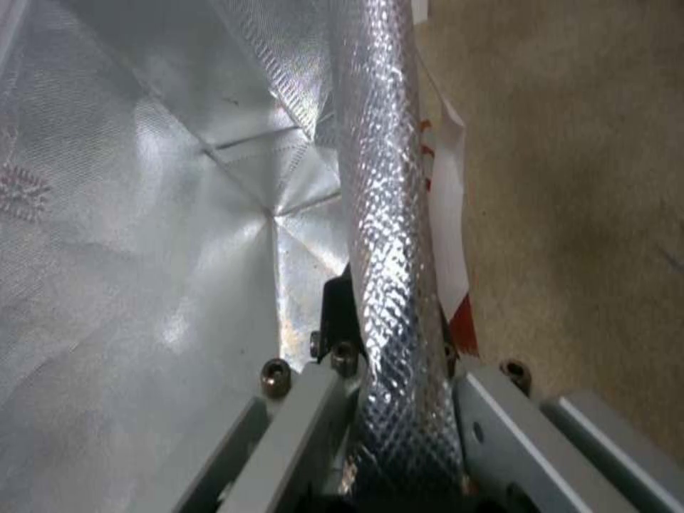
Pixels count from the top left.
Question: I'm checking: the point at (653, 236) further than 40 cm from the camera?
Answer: Yes.

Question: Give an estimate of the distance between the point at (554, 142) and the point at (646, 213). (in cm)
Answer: Approximately 18.4 cm.

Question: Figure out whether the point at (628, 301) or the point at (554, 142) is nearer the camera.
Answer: The point at (628, 301).

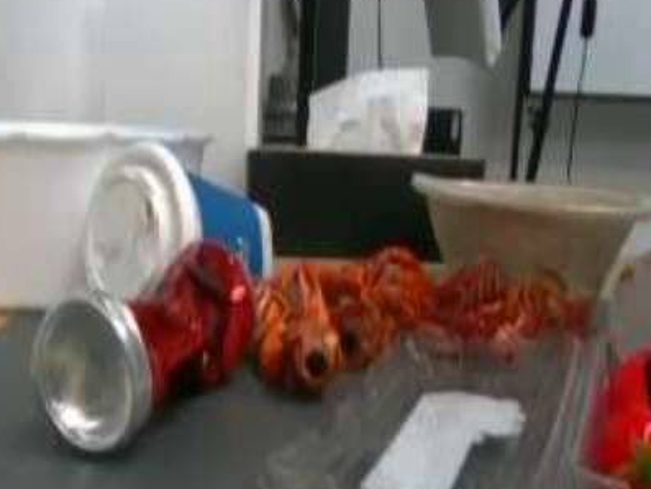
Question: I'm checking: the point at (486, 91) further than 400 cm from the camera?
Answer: No.

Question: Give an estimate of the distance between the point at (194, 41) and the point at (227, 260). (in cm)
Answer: Approximately 43.8 cm.

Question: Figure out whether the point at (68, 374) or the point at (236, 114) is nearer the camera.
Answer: The point at (68, 374).

